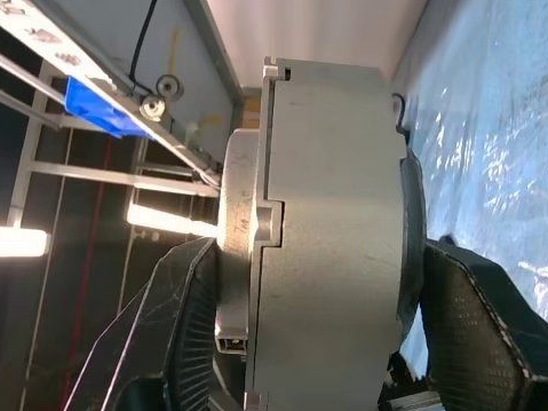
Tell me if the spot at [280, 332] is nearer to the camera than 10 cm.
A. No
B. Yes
B
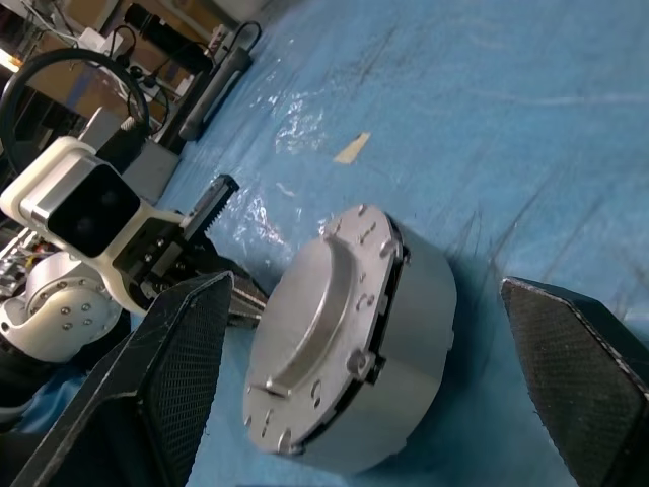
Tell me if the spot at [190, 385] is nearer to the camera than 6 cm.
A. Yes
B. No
B
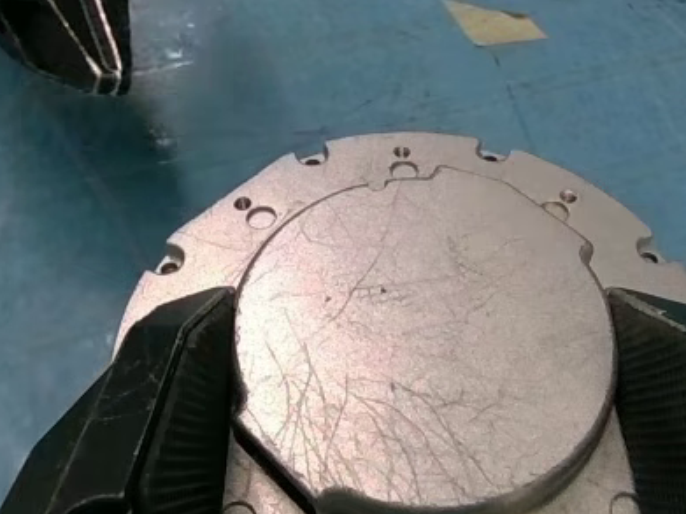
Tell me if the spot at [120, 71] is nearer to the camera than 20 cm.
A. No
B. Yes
B
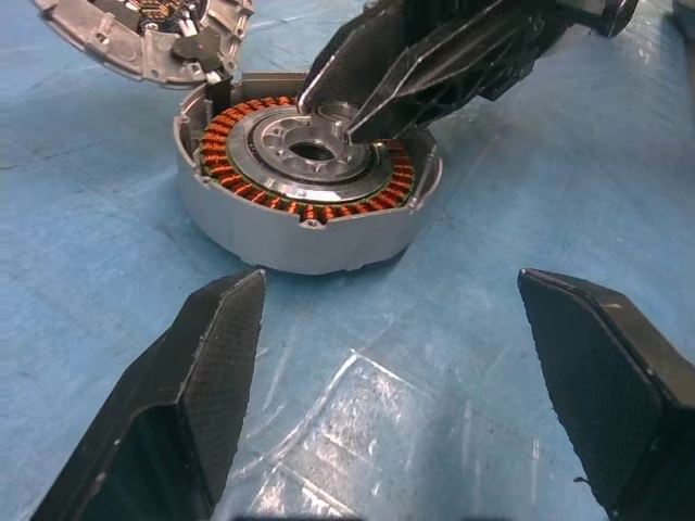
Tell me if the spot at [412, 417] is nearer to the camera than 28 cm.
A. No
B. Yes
B
